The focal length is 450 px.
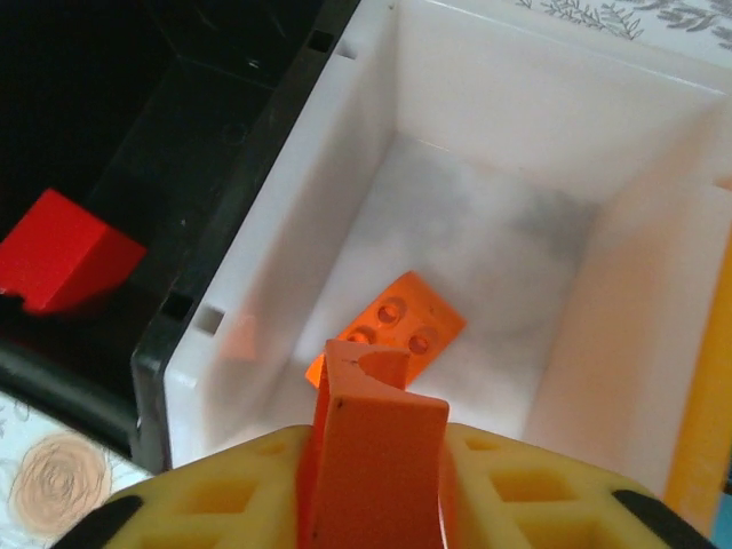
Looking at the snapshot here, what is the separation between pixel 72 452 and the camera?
183 mm

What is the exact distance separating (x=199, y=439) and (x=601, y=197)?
0.589 ft

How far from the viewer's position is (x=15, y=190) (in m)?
0.173

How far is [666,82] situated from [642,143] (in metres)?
0.026

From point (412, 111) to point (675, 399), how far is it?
141mm

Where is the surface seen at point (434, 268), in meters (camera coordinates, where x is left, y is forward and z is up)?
(-0.028, 0.194, 0.003)

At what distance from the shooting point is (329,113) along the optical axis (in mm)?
129

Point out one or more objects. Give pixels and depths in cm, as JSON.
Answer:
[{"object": "orange brick", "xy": [372, 440], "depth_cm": 6.8}, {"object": "white bin", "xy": [641, 299], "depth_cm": 13.0}]

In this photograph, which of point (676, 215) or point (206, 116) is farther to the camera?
point (206, 116)

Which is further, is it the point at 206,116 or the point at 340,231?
the point at 206,116

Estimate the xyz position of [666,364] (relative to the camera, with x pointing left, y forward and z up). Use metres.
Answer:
(-0.072, 0.108, -0.022)

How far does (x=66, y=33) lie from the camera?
0.168 m

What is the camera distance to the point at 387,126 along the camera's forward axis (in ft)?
0.614

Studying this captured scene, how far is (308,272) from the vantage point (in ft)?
0.523

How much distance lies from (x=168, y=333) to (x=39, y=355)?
0.074m

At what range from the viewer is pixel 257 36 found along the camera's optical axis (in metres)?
0.188

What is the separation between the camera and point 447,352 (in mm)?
185

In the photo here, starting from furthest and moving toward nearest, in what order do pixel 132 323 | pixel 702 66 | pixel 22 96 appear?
pixel 132 323
pixel 22 96
pixel 702 66
